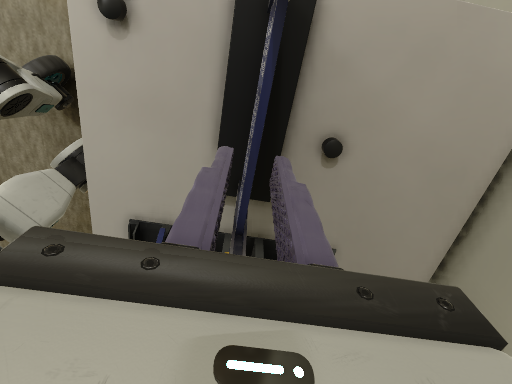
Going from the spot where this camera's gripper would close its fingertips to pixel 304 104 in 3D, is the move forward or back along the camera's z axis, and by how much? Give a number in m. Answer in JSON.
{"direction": "forward", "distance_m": 0.162}

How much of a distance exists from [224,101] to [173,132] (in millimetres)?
91

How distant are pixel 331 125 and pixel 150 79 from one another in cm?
25.2

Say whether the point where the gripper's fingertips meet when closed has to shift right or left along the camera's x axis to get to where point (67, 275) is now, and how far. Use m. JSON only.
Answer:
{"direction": "left", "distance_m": 0.040}

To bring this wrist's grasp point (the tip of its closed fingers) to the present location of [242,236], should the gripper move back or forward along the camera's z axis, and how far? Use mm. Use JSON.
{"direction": "forward", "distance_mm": 85}

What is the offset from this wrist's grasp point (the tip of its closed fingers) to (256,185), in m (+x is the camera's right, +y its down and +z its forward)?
(0.004, 0.010, 0.197)

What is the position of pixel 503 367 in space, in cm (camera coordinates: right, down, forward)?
(5.6, 4.0, 6.1)

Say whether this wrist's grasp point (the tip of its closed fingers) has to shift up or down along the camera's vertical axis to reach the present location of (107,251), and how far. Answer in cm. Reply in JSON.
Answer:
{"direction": "down", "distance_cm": 3.5}

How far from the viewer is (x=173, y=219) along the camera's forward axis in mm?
453

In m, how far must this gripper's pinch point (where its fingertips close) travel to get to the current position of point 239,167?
0.19

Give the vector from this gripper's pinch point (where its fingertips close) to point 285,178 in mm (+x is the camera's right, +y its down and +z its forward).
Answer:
(21, 11, -41)

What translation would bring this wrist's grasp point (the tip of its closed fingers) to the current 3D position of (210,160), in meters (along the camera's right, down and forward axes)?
(-0.065, -0.027, 0.199)

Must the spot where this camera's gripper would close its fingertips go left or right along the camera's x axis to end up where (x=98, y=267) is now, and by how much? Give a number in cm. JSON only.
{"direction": "left", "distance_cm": 3.5}

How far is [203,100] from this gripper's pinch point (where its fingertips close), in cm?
20.3

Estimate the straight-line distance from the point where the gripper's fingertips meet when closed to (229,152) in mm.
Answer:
25

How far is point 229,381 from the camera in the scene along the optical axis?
4.8 centimetres

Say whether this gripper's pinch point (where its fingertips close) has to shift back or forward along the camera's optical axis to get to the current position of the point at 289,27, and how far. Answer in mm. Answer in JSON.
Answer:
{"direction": "forward", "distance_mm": 106}

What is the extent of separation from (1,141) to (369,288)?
157.6 centimetres

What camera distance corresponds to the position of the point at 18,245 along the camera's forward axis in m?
0.07

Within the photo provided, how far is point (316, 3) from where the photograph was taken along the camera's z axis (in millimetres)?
318
